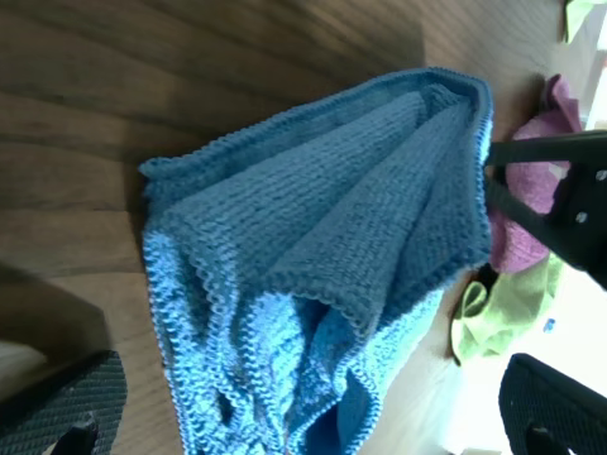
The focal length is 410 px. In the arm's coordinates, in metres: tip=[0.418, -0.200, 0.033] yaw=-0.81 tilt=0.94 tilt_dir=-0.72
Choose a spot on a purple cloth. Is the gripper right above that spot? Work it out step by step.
Purple cloth: pixel (531, 177)
Where the gripper would land: (271, 356)
Offset right in the image ≈ 0.320 m
Offset up in the image ≈ -0.019 m, after correcting for the viewing angle (in raw pixels, the point is above the landing spot)
Image right, in the arm's axes = (cos(yaw), sin(yaw)) = (cos(-0.81), sin(-0.81)) = (0.689, -0.724)
Image up, in the arm's axes = (-sin(yaw), cos(yaw)) = (0.724, 0.689)
Move = offset right × image right + offset up × image up = 0.320 × (0.689, -0.724) + (-0.019) × (0.724, 0.689) = (0.207, -0.245) m
New position = tip + move = (0.418, -0.200) + (0.207, -0.245) = (0.625, -0.445) m
Distance to move = √(0.207² + (-0.245)²) = 0.321 m
Lined up (within 0.02 m)? 0.321 ≥ 0.02, so no
